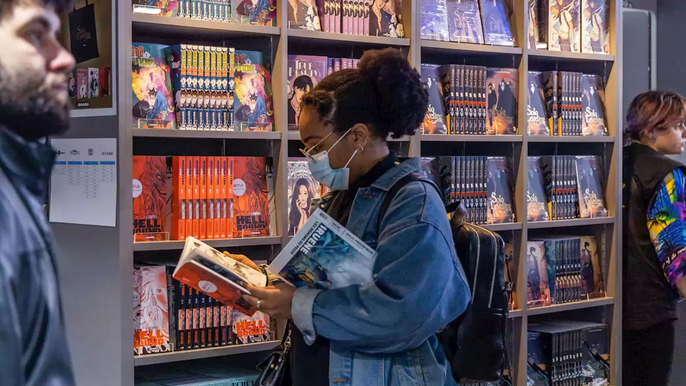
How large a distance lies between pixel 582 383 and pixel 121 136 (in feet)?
8.35

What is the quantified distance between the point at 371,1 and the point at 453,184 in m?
0.85

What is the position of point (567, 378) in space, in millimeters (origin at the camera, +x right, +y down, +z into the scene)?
(1073, 885, 3843)

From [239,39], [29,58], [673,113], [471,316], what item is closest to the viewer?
[29,58]

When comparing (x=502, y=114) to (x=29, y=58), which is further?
(x=502, y=114)

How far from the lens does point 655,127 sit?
3.69m

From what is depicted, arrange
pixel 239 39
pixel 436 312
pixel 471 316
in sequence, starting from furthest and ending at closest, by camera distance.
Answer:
pixel 239 39 > pixel 471 316 > pixel 436 312

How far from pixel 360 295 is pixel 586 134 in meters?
2.31

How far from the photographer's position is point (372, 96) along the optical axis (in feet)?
6.93

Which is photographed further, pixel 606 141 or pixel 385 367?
pixel 606 141

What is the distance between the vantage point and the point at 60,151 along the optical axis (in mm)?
2418

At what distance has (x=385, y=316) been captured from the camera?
1.92 m

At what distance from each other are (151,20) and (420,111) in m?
1.04

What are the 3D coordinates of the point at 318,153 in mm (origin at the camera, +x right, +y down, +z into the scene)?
(-66, -106, 2170)

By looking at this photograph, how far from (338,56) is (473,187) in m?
0.83

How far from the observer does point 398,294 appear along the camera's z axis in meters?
1.91

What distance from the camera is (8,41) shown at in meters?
1.21

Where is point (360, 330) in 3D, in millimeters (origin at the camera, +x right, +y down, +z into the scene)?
(43, 333, 1943)

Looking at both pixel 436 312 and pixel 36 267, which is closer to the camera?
pixel 36 267

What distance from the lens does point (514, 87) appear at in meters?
3.66

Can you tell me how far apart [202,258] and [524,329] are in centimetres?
205

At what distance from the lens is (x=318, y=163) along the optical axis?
216cm

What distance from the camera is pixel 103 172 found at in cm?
247
